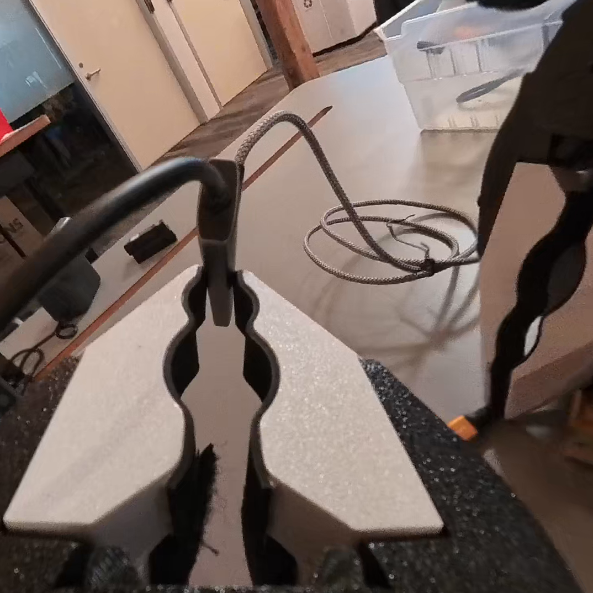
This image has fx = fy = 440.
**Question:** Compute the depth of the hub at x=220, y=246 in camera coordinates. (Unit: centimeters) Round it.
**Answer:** Somewhere near 11 cm.

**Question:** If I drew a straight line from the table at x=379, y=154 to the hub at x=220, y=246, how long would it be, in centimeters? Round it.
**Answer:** roughly 40 cm

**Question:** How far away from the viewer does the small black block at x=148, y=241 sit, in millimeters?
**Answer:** I'd say 512 mm.

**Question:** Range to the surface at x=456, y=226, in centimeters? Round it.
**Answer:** Depth: 33 cm.

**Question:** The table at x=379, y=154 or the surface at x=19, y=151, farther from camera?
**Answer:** The surface at x=19, y=151 is further.

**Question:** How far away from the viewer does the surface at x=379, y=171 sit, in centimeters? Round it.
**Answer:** That's 44 cm.

